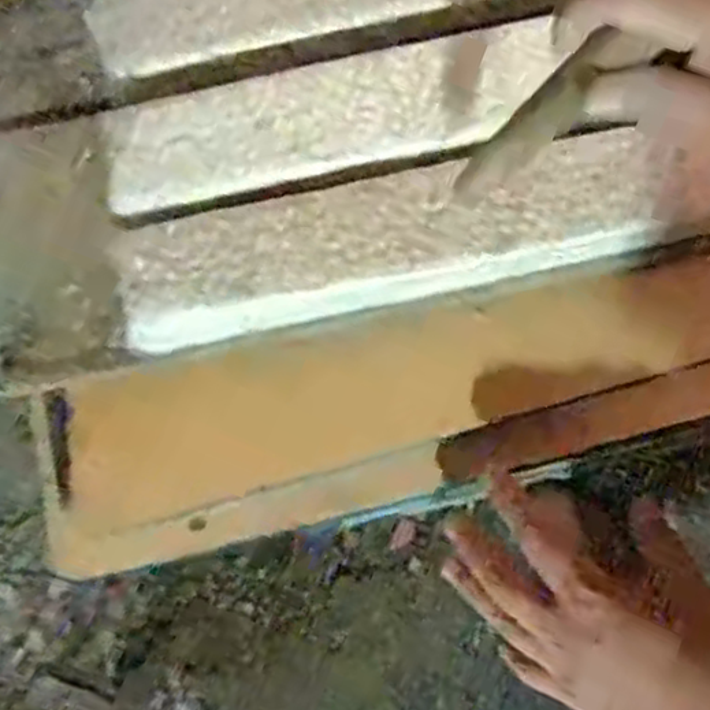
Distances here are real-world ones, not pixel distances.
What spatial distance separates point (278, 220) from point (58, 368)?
15.7 cm

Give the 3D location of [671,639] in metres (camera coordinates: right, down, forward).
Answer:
(0.150, 0.132, 0.433)

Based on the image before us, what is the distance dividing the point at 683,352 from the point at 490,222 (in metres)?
0.147

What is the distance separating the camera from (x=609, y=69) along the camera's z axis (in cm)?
35.6

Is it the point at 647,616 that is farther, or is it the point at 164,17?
the point at 164,17

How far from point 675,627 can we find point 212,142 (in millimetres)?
353

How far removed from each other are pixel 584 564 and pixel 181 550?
23.6 centimetres

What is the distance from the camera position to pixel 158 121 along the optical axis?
0.527m

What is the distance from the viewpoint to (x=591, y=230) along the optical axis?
0.483 m

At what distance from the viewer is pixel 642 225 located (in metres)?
0.474

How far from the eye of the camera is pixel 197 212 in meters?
0.523

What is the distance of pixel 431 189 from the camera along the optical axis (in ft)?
1.649

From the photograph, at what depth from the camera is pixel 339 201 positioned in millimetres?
512

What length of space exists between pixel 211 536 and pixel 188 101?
0.823 feet

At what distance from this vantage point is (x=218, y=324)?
20.39 inches

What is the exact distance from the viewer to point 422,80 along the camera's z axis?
51.8 cm

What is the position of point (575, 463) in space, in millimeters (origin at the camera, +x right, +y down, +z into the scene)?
(127, 60, 518)

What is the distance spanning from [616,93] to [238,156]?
0.775 ft

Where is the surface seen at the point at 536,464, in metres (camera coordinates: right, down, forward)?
(0.105, 0.060, 0.517)
